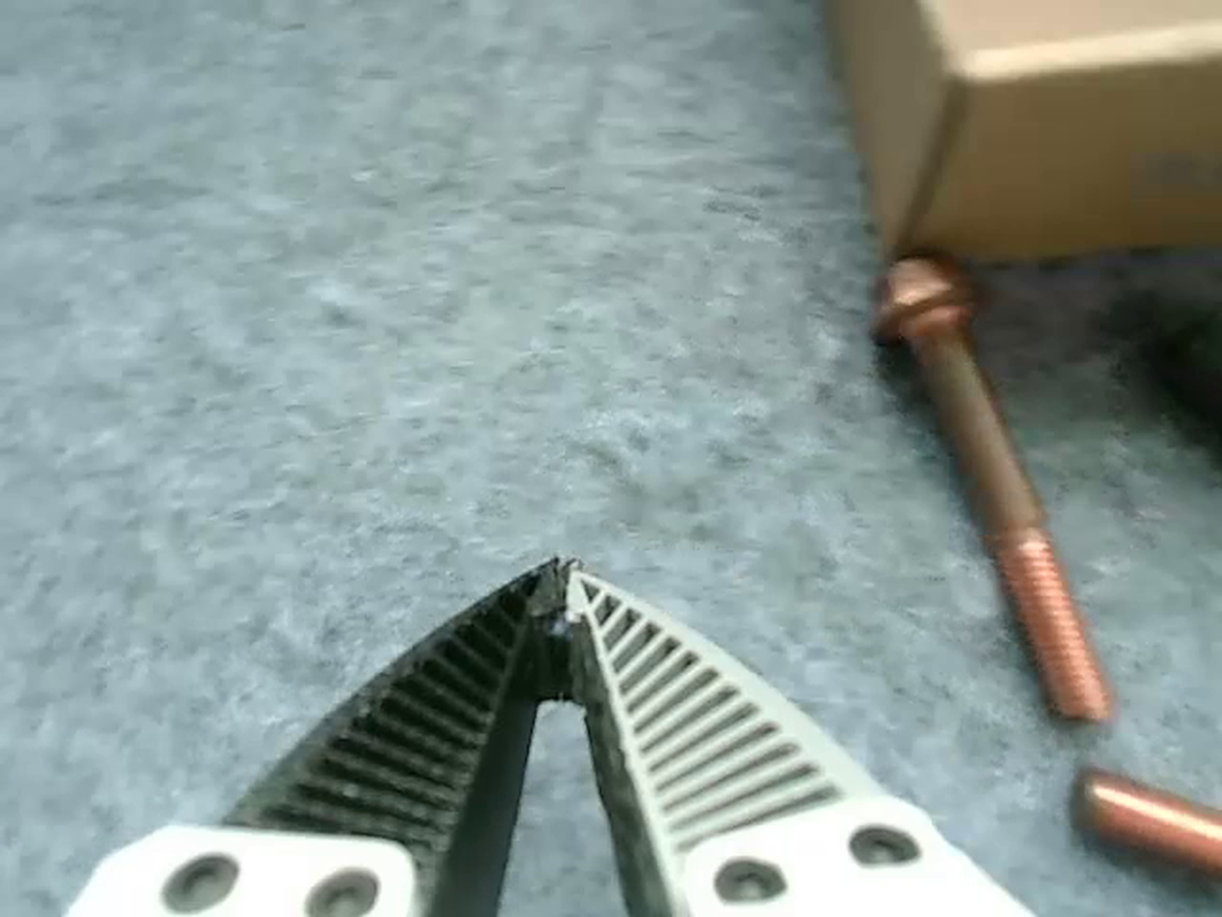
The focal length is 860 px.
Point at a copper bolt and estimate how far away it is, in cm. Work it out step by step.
Position in the image: (927, 306)
Endpoints: (905, 261), (1062, 714)
Span in the image = √((1062 - 905)² + (714 - 261)²) = 479 px
Physical span ≈ 7.4 cm
Distance = focal length · physical span / span in the image = 860 · 7.4 / 479 = 13.3 cm
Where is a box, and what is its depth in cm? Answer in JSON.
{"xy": [1033, 128], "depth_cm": 11.5}
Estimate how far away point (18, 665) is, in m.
0.153
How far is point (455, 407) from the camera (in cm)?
15.7
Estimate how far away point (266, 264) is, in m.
0.169
